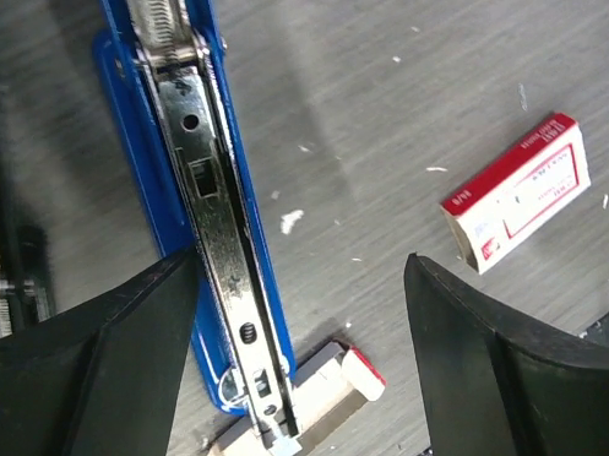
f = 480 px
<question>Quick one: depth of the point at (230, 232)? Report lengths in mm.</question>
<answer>137 mm</answer>
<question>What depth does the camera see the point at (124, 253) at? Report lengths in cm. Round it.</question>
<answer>15 cm</answer>
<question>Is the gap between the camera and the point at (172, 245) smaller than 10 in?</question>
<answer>Yep</answer>
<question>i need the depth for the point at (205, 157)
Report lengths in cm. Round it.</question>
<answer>13 cm</answer>
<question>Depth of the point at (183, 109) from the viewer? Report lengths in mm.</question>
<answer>119 mm</answer>
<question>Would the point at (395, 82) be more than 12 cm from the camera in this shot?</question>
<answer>Yep</answer>
